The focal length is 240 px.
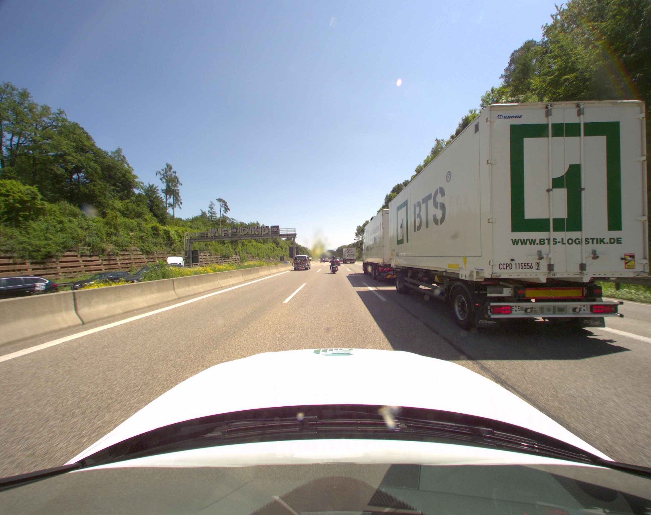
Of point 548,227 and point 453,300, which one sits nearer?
point 548,227

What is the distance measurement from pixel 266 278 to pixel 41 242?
25.3 m

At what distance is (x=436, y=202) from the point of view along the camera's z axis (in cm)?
614

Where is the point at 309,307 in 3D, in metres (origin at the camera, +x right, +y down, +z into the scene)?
(-0.63, 1.54, 7.37)

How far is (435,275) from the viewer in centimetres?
752

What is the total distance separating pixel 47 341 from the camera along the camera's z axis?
470 centimetres

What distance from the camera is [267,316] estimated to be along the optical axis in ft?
21.0

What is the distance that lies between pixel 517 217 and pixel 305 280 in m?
13.7

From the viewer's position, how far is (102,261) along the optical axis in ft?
101

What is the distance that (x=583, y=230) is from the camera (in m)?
3.50

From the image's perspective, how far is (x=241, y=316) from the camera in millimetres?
6339

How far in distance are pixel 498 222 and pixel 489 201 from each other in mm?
419

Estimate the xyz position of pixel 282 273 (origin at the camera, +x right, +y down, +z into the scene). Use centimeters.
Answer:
(-473, 173, 2405)

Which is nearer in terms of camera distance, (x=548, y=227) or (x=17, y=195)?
(x=548, y=227)

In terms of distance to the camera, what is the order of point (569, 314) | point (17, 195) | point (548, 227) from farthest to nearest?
point (17, 195)
point (569, 314)
point (548, 227)

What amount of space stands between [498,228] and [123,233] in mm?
45384

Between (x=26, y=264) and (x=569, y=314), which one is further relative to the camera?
(x=26, y=264)

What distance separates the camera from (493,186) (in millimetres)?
3937

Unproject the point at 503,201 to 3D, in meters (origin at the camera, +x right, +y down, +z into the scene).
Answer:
(2.65, -0.82, 3.74)

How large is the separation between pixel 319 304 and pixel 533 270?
5622mm

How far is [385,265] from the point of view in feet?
42.0

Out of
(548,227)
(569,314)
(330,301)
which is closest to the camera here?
(548,227)

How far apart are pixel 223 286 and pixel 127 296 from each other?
234 inches
